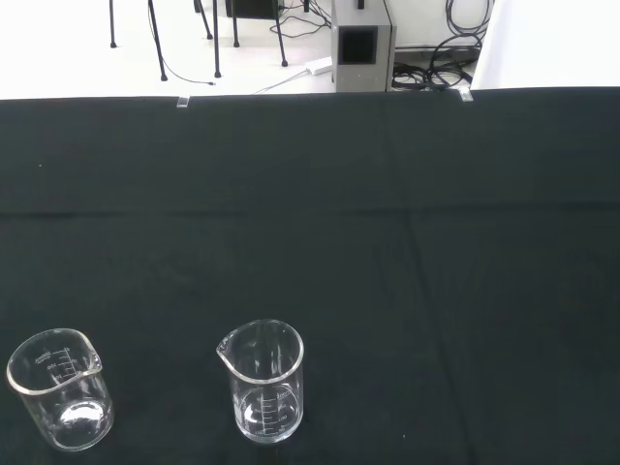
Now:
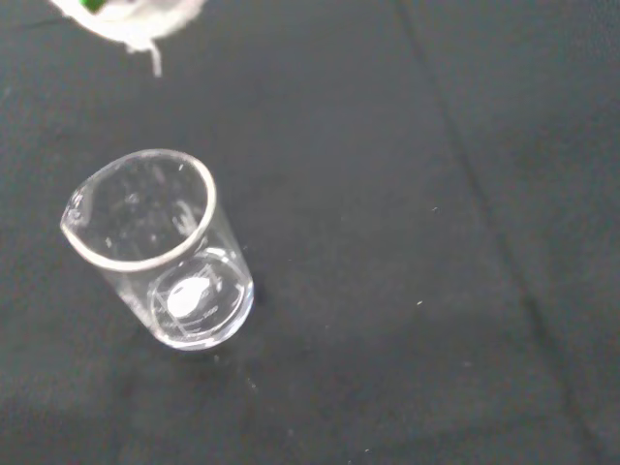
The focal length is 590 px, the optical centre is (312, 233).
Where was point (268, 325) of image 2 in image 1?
[310, 435]
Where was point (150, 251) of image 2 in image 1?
[252, 375]
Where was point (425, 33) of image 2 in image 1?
[428, 267]
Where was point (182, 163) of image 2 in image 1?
[286, 329]
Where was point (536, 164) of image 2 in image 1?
[486, 364]
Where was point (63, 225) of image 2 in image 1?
[220, 352]
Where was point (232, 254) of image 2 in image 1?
[302, 385]
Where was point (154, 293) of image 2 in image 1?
[260, 399]
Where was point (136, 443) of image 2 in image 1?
out of view
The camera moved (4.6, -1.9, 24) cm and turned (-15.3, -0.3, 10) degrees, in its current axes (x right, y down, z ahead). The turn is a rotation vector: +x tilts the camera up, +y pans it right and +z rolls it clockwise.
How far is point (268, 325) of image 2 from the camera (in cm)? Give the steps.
Match in image 1: (310, 435)
Lens distortion: small
With the camera's turn undone = (310, 435) rotated by (15.3, 0.3, -10) degrees = (333, 268)
Shift in x = 333 − 268 = 65 px
Pixels from centre = 333 − 312 = 21 px
Depth = (focal length × move right − pixels from centre × move ahead) / shift = (590 × 4.6 − 21 × 24) / 65 = (2714 − 504) / 65 = 2210 / 65 = 34.0 cm
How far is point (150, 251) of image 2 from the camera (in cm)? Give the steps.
Match in image 1: (252, 375)
Lens distortion: small
With the camera's turn undone = (252, 375) rotated by (15.3, 0.3, -10) degrees = (268, 223)
Shift in x = 268 − 150 = 118 px
Pixels from centre = 268 − 312 = -44 px
Depth = (focal length × move right − pixels from centre × move ahead) / shift = (590 × 4.6 − (-44) × 24) / 118 = (2714 − (-1056)) / 118 = 3770 / 118 = 31.9 cm
